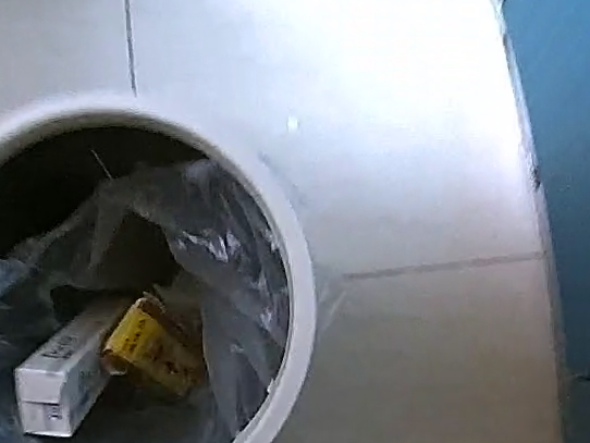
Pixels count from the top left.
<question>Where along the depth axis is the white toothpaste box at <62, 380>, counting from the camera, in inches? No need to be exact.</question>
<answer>About 17 in.</answer>
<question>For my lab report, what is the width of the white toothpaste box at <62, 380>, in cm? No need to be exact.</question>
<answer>About 5 cm.</answer>
